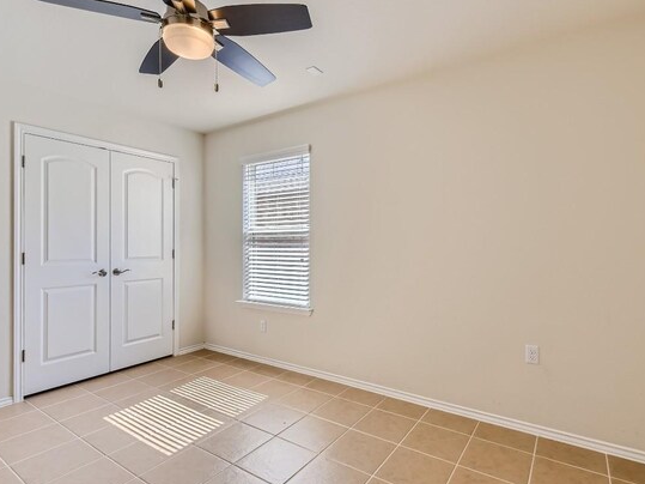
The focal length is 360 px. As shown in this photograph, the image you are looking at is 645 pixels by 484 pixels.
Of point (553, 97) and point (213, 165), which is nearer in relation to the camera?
point (553, 97)

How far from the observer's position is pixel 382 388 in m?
2.92

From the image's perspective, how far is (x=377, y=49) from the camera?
2.38 meters

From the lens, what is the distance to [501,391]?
2402 mm

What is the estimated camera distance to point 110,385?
3166mm

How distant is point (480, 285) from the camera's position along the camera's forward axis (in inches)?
98.0

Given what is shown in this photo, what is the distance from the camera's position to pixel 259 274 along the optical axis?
379 cm

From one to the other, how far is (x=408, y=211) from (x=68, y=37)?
2495 mm

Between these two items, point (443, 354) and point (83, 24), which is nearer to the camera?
point (83, 24)

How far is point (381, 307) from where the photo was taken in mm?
2936

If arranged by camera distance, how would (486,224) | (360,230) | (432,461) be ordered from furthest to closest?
(360,230) > (486,224) > (432,461)

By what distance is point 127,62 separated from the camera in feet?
8.39

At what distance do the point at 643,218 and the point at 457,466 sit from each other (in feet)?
5.64

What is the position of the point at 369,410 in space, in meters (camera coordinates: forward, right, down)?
(2.65, 0.35, 1.24)

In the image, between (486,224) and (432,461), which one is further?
(486,224)

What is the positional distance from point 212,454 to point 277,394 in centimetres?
87

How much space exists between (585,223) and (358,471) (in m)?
1.94

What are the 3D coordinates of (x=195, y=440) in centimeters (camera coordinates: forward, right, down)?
(227, -80, 125)

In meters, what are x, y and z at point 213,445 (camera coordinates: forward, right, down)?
(2.21, -0.67, 1.24)

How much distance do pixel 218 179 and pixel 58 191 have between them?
1.51 m

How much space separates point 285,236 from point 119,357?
6.47ft

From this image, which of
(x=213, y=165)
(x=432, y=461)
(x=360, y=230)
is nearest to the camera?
(x=432, y=461)

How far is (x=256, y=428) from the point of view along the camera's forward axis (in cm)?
241
